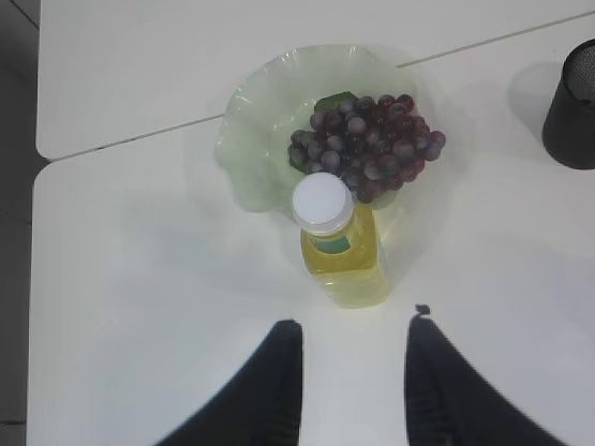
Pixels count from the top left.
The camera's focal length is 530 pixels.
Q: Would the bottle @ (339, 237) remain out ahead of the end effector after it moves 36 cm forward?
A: No.
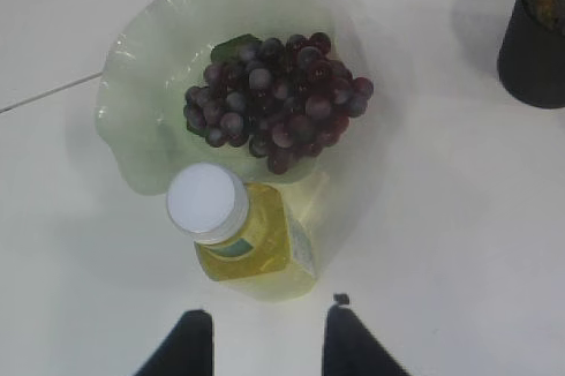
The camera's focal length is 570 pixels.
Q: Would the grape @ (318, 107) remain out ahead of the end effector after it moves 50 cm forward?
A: No.
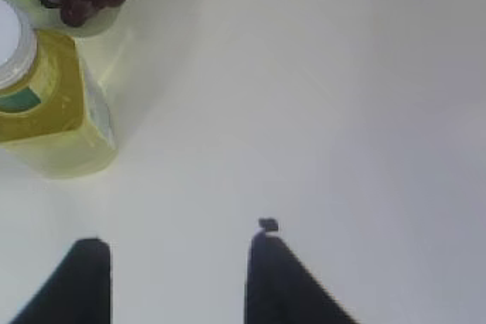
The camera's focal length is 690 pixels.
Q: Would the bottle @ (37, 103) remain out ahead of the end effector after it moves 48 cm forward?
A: No.
